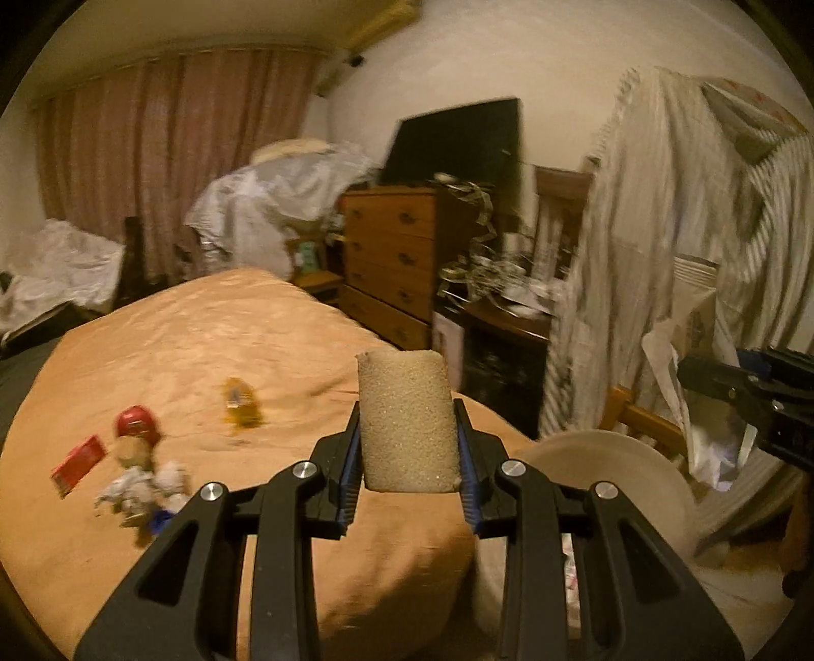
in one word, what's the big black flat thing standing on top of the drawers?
tv
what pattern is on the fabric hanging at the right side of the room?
it has grey and white stripes.
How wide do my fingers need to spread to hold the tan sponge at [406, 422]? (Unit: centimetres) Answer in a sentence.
It's about 3.3 centimeters across.
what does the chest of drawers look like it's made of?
brown wood
